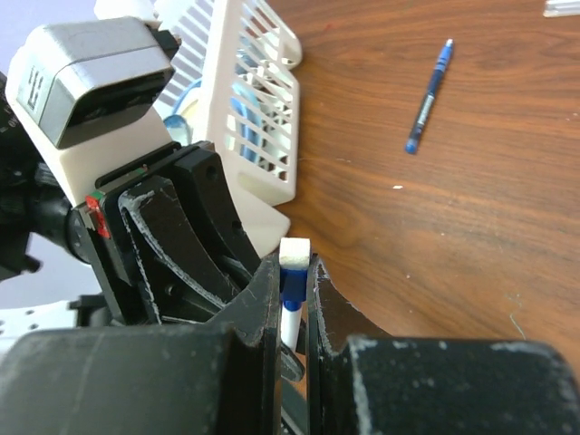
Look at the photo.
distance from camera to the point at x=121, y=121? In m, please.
0.148

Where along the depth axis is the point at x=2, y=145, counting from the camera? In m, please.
0.166

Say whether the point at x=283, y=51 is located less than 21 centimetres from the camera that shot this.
nope

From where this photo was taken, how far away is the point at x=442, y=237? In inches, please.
12.0

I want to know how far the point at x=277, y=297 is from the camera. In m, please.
0.100

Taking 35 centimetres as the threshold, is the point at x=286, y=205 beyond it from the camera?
yep

